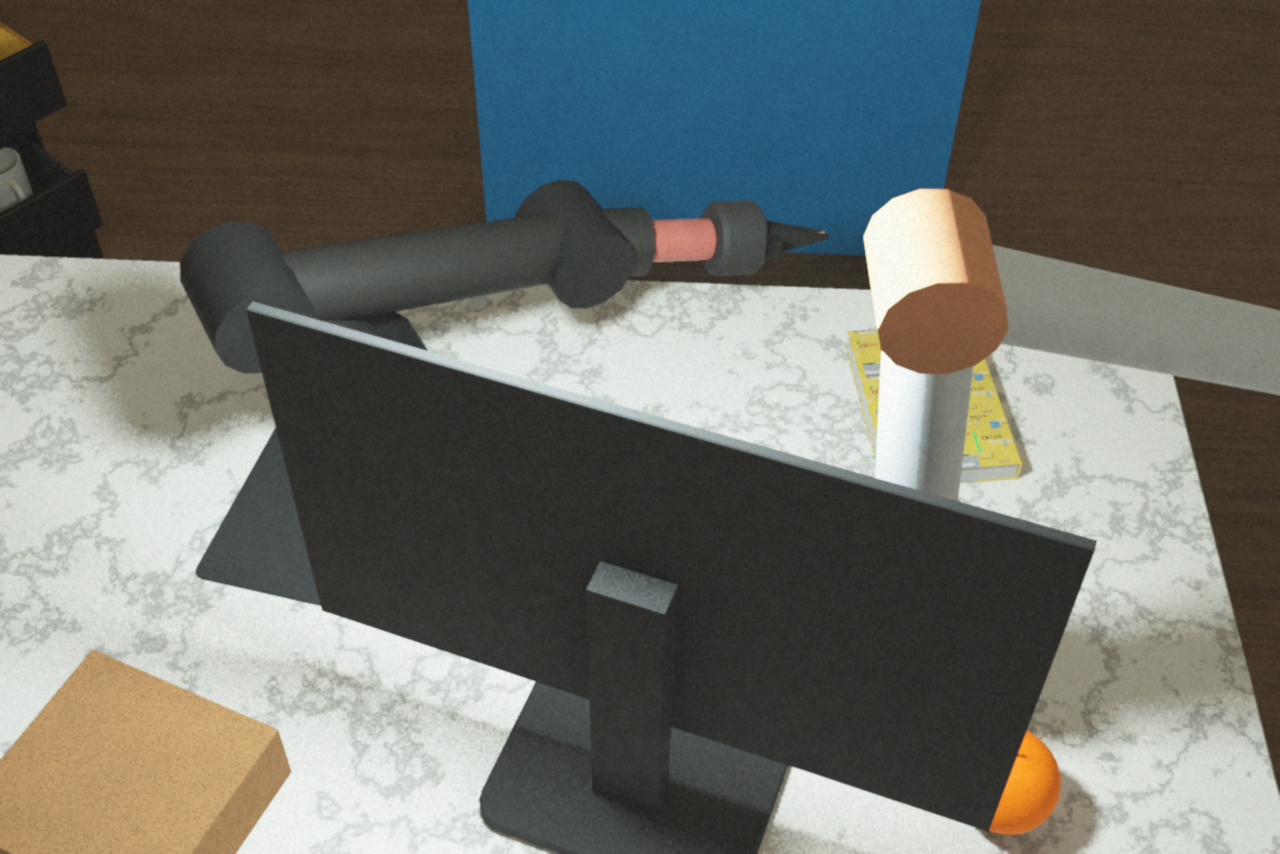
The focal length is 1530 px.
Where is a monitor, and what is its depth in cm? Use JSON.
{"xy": [681, 593], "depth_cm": 101.8}
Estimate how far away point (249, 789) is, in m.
1.17
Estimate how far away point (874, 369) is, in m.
1.50
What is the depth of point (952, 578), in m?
0.91
